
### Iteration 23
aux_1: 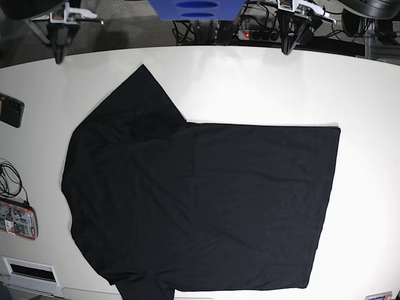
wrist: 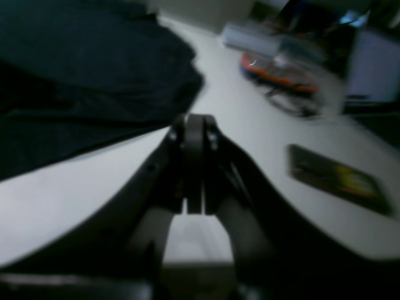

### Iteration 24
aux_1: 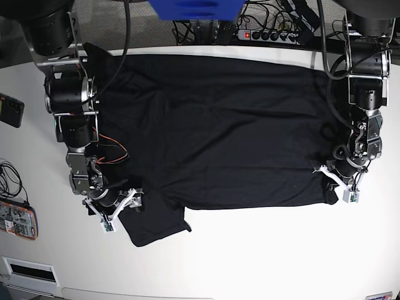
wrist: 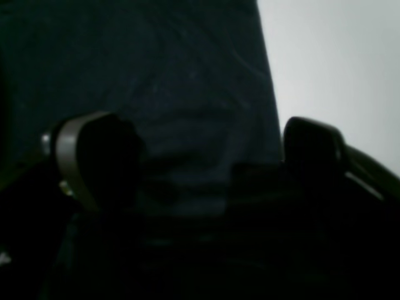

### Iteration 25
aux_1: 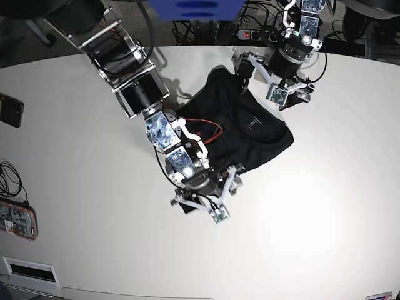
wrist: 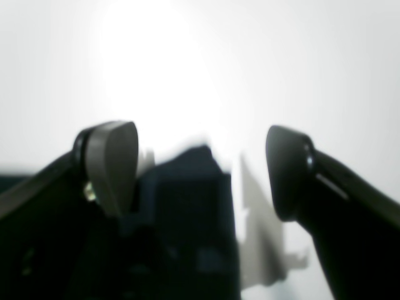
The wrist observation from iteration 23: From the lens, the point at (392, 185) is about 37.8 centimetres away.
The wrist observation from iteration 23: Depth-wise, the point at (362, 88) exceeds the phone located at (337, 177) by 24.3 centimetres.
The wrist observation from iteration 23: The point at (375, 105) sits 63.1 centimetres from the camera.
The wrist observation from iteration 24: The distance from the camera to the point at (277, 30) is 11.8 centimetres.
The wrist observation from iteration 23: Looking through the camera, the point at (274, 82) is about 56.6 centimetres away.
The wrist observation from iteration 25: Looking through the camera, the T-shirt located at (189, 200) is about 16.0 centimetres away.
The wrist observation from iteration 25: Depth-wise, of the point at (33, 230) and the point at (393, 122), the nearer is the point at (33, 230).
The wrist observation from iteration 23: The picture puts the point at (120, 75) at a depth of 39.6 centimetres.
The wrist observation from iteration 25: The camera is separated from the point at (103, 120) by 16.2 centimetres.
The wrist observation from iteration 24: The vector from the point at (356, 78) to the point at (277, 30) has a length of 4.5 centimetres.
